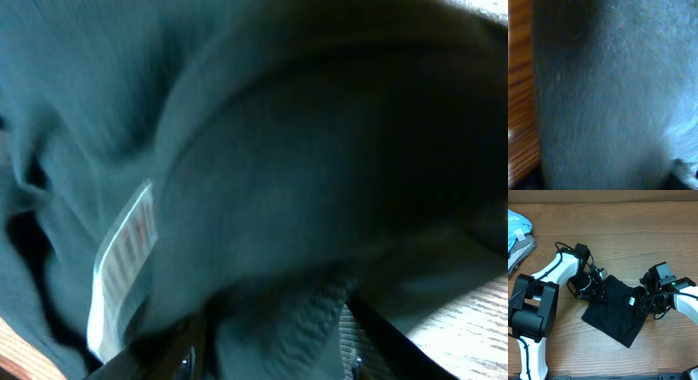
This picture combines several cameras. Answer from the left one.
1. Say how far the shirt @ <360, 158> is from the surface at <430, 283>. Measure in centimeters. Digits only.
5.0
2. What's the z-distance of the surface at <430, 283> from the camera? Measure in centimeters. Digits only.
11.2
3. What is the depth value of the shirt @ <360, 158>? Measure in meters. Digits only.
0.106
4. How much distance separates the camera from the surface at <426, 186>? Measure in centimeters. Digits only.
10.2
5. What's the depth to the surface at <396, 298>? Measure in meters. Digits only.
0.118
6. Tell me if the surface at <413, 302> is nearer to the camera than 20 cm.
yes
